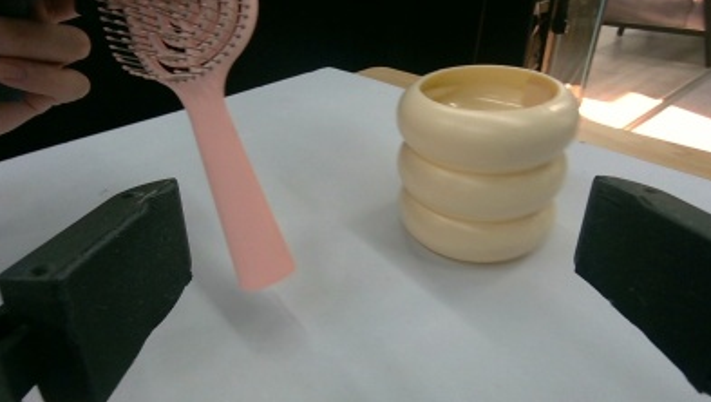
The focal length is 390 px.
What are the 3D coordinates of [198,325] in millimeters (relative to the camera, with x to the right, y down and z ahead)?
(-90, 71, 224)

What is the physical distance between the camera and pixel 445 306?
0.22 meters

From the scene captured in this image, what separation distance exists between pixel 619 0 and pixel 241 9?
3.32m

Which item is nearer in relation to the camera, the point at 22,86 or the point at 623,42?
the point at 22,86

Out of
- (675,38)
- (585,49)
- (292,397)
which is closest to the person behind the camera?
(292,397)

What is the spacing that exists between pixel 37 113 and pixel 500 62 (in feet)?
4.50

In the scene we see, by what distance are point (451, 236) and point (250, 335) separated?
0.13m

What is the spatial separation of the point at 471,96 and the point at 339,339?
177 millimetres

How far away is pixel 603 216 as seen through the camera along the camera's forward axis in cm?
8.4

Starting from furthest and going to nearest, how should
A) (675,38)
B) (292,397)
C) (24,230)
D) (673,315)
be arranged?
(675,38)
(24,230)
(292,397)
(673,315)

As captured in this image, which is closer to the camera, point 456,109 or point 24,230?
point 456,109

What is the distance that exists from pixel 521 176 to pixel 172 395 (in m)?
0.21

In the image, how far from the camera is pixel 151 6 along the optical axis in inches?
7.14

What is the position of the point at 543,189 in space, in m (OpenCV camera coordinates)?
(0.104, -0.007, 0.218)

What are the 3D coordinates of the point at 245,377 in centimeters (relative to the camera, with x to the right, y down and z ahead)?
(-5.5, 8.8, 19.5)

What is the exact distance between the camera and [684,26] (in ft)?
8.41

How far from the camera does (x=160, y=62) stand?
0.19 m

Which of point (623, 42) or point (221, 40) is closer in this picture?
point (221, 40)

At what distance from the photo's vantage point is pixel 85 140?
448mm

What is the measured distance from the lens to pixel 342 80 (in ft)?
1.86

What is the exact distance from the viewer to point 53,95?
0.21 m

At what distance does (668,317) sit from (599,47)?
3.63 meters

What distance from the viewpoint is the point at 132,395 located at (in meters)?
0.19
